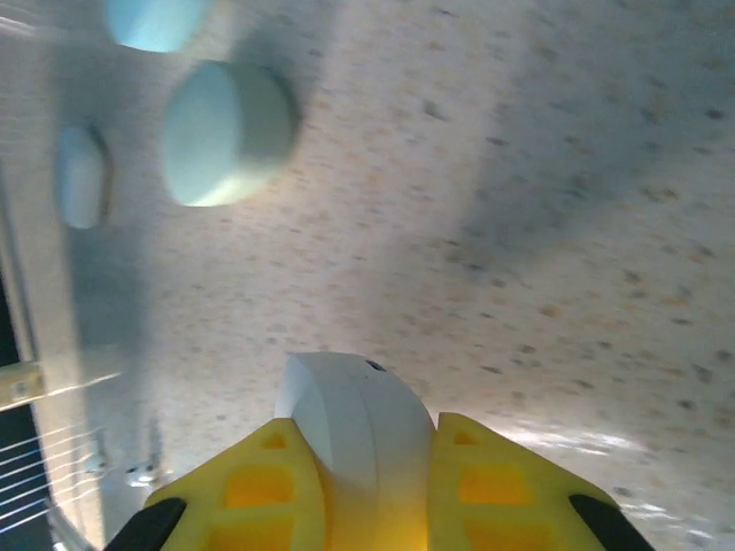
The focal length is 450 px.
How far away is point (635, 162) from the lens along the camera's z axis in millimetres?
86

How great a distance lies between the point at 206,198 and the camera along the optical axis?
15.3 cm

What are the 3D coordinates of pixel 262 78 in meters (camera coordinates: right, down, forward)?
(-0.034, -0.064, 0.142)

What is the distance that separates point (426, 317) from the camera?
12.6cm

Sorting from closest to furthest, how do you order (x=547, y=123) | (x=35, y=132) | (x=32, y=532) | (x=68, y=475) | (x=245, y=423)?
(x=547, y=123) → (x=245, y=423) → (x=35, y=132) → (x=68, y=475) → (x=32, y=532)

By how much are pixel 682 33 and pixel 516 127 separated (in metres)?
0.033

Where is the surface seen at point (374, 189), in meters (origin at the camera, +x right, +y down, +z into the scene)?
(0.002, -0.026, 0.132)

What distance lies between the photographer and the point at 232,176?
141 mm

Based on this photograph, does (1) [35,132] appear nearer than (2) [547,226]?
No

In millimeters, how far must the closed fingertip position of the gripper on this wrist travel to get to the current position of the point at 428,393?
41

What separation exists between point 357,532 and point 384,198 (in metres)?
0.087

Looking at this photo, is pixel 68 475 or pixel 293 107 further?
pixel 68 475

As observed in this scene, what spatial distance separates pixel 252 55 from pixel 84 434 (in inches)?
16.91

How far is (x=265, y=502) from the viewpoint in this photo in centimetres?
7.1

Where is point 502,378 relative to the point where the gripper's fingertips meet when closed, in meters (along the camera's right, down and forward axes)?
(0.032, -0.010, 0.020)

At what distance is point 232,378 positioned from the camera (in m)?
0.209

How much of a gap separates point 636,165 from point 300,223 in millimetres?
104

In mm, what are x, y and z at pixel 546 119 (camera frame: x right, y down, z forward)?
(38, -34, 96)

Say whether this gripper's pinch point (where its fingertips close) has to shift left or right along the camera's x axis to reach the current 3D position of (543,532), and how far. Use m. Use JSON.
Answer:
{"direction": "right", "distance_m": 0.020}

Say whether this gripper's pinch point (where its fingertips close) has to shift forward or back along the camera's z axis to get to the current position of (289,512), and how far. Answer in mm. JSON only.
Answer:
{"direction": "back", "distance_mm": 34}

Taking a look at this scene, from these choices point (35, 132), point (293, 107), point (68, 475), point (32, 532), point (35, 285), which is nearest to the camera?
point (293, 107)

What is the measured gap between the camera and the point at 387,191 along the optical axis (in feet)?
0.422

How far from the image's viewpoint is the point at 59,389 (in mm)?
481

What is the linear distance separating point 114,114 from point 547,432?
0.275m

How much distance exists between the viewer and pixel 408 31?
11.5cm

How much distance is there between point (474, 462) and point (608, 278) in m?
0.049
